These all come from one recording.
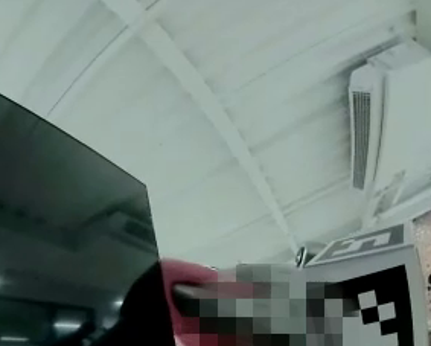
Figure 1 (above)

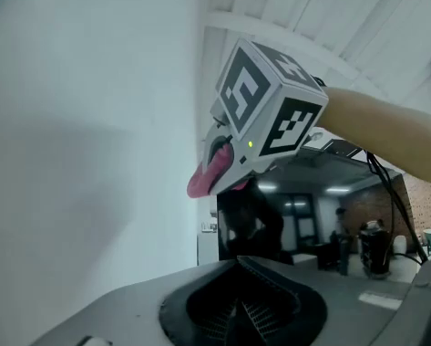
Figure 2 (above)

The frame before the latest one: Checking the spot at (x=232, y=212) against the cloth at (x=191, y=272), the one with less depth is the cloth at (x=191, y=272).
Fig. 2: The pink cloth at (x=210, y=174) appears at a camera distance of 21 centimeters.
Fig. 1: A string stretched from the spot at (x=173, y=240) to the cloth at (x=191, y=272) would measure 279 centimeters.
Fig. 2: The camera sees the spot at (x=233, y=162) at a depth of 18 centimeters.
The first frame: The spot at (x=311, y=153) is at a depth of 238 centimeters.
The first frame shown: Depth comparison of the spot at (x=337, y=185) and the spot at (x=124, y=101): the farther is the spot at (x=337, y=185).
